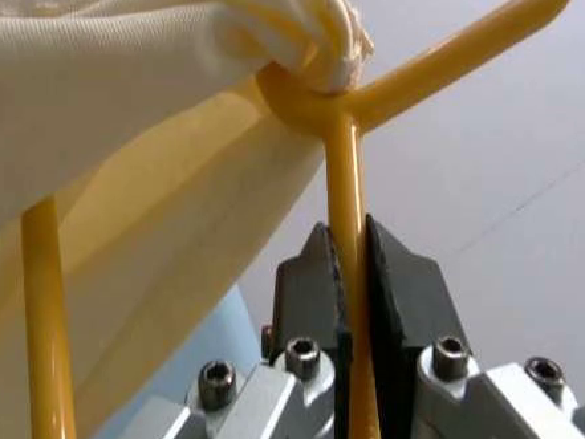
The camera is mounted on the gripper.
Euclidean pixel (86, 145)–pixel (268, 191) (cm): 6.3
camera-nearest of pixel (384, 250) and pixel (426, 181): pixel (384, 250)
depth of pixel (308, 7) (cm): 13.4
